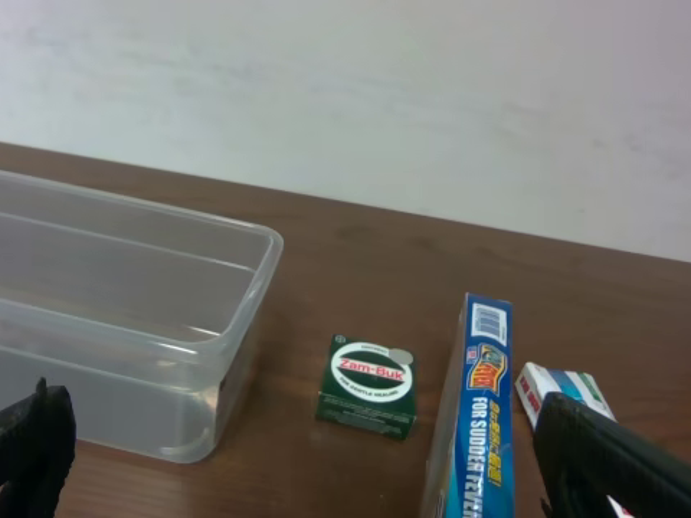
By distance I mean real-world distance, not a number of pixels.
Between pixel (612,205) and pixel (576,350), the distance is 26.2 cm.
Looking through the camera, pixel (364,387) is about 30.5 cm away.
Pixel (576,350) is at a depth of 43.0 cm.
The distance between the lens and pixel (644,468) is 7.1 cm.
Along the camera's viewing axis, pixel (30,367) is 22.6 cm out.
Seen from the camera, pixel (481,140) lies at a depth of 57.5 cm.
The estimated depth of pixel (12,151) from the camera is 56.4 cm.
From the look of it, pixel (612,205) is 60.6 cm from the camera.
